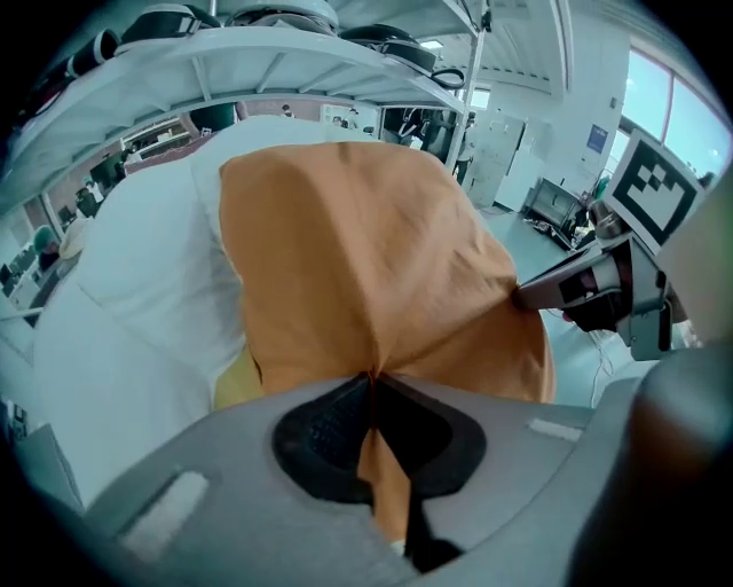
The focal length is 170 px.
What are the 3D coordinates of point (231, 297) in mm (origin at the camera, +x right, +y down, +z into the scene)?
(-206, 11, 218)

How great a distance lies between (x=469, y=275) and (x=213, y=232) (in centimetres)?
32.7

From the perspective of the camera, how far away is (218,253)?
7.85 inches

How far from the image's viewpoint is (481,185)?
261.5cm

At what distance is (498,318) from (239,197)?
0.983ft

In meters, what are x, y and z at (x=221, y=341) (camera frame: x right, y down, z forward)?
(-0.222, 0.076, 0.207)

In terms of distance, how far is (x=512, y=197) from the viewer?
2.299 metres

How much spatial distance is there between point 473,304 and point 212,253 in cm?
32.9

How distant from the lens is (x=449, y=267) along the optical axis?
14.9 centimetres

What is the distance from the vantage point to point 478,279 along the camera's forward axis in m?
0.151

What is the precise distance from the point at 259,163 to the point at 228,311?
0.205 m

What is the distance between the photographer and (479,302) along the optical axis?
14.7cm

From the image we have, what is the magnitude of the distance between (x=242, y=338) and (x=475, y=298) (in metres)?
0.322

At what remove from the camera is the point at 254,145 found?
19.5 cm

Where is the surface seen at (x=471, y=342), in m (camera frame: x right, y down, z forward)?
(0.091, 0.047, 0.140)

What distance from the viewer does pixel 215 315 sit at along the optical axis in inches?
7.85

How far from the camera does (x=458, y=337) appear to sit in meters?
0.139
